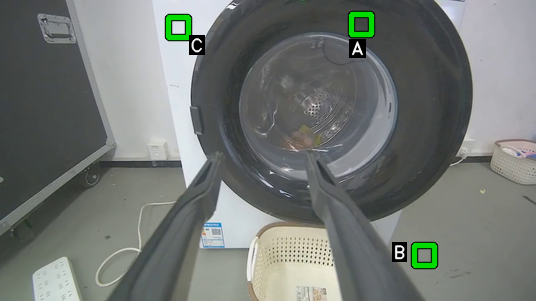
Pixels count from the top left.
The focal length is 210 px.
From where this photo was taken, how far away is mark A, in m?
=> 0.336 metres
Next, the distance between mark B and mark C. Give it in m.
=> 0.935 metres
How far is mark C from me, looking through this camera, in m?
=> 0.386 metres
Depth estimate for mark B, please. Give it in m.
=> 0.642 metres
